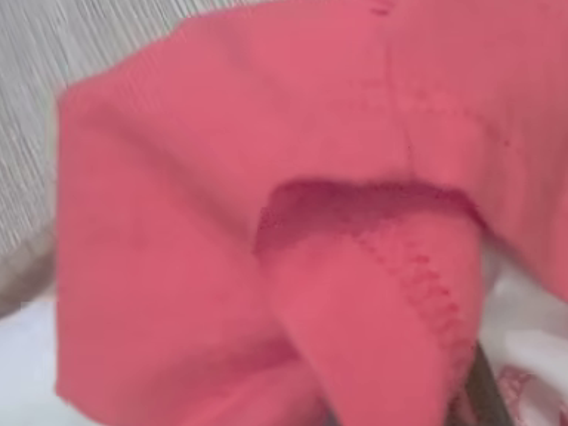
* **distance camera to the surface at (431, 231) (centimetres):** 8.4
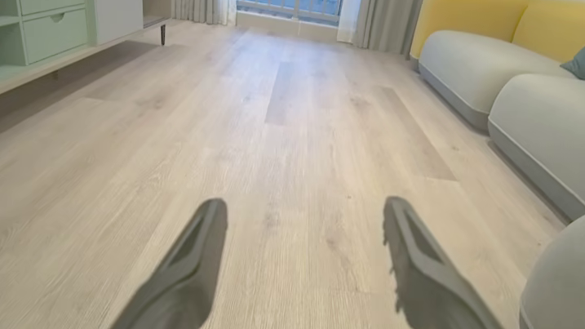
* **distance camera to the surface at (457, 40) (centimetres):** 228.8
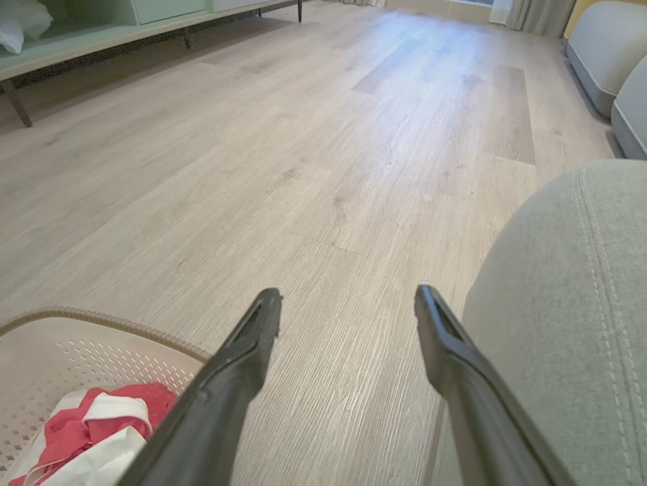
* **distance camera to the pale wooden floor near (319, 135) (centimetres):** 106.8
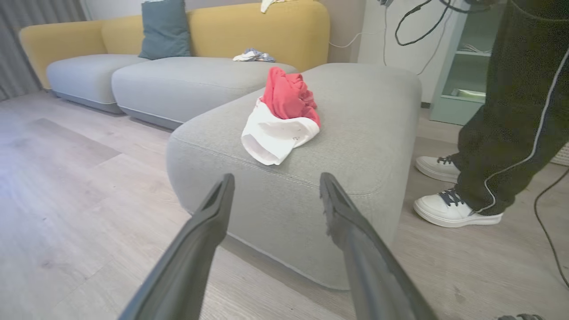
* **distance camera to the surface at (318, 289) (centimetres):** 53.0
